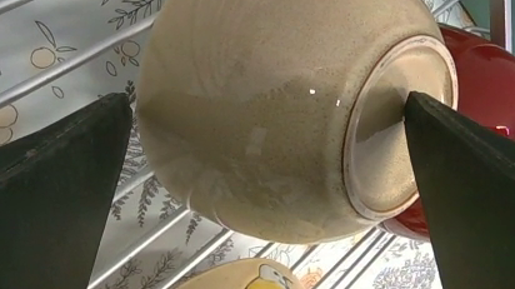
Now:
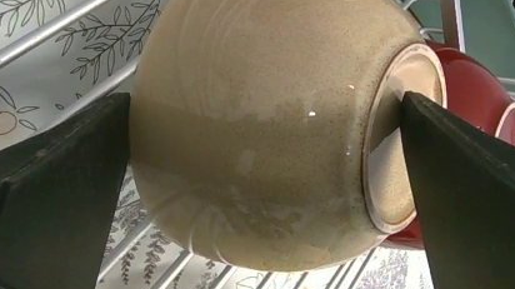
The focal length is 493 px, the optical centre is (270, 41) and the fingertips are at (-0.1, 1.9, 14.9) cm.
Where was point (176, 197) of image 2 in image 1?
[179, 155]
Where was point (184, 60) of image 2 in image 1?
[196, 27]
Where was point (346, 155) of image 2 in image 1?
[329, 135]
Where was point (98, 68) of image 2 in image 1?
[134, 21]
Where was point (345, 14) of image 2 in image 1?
out of view
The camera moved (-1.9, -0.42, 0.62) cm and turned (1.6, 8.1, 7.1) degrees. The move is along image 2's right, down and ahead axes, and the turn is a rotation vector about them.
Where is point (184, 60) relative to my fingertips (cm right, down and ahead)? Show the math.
In image 1: (196, 27)
Lens distortion: small
Without the rotation = (196, 27) rotated by (-1.6, -8.1, -7.1) degrees = (123, 54)
Disparity in x = 123 - 184 = -61 px
Pixels from centre = 123 - 270 = -147 px
Depth = (focal length × move right - pixels from centre × move ahead) / disparity = (493 × (-1.9) - (-147) × 0.62) / (-61) = (-936.7 - (-91.14)) / (-61) = -845.56 / (-61) = 13.9 cm
Right of the camera = (x - centre x) × depth / focal length = (184 - 270) × 13.9 / 493 = -2.4 cm
Down from the camera = (y - centre y) × depth / focal length = (60 - 41) × 13.9 / 493 = 0.5 cm
Offset = (right, down, depth) - fingertips = (-2.4, 0.5, 13.9) - (-0.1, 1.9, 14.9) = (-2.3, -1.4, -1.0) cm
Is that point where the fingertips would close? maybe
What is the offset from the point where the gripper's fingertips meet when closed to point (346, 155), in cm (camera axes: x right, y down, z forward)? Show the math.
In image 1: (329, 135)
Lens distortion: small
Without the rotation = (329, 135) rotated by (-1.6, -8.1, -7.1) degrees = (271, 145)
Disparity in x = 271 - 346 = -75 px
Pixels from centre = 271 - 270 = 1 px
Depth = (focal length × move right - pixels from centre × move ahead) / disparity = (493 × (-1.9) - 1 × 0.62) / (-75) = (-936.7 - 0.62) / (-75) = -937.32 / (-75) = 12.5 cm
Right of the camera = (x - centre x) × depth / focal length = (346 - 270) × 12.5 / 493 = 1.9 cm
Down from the camera = (y - centre y) × depth / focal length = (155 - 41) × 12.5 / 493 = 2.9 cm
Offset = (right, down, depth) - fingertips = (1.9, 2.9, 12.5) - (-0.1, 1.9, 14.9) = (2.0, 1.0, -2.4) cm
Is that point where the fingertips would close? maybe
